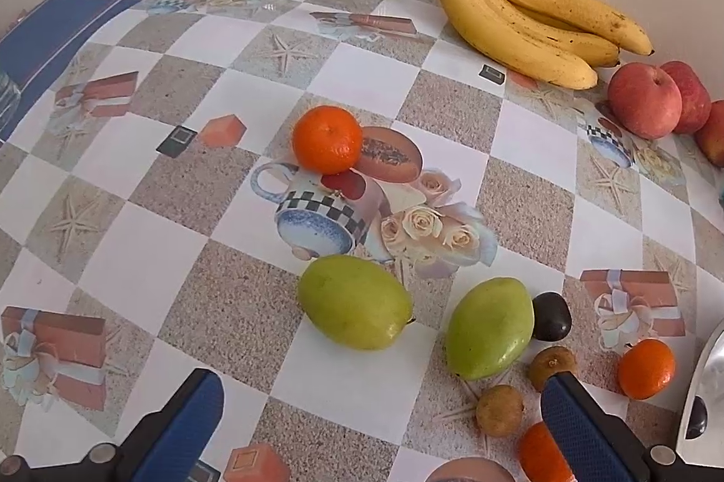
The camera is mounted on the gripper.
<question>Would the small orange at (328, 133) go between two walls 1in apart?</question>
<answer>No.</answer>
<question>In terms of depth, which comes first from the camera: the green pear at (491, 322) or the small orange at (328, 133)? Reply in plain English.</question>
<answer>The green pear is nearer.</answer>
